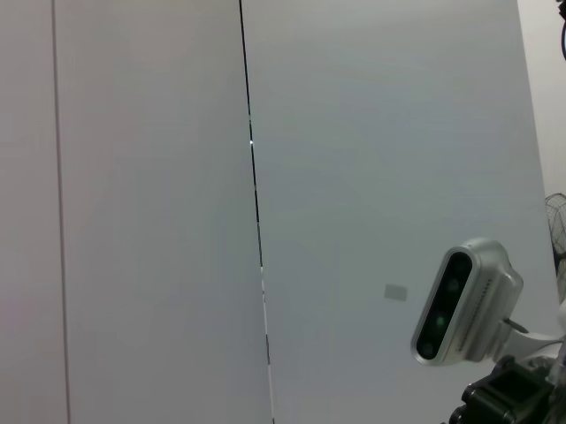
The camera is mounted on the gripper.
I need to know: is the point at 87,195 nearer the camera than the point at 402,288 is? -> yes
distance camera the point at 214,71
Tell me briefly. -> Close to 0.764 meters.
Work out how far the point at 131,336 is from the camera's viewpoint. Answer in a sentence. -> Its depth is about 0.526 meters.
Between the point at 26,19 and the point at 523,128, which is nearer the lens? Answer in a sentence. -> The point at 26,19 is the nearer one.
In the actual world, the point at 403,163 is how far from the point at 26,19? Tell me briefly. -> Close to 0.512 meters.
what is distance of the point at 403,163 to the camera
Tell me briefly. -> Roughly 0.771 meters.
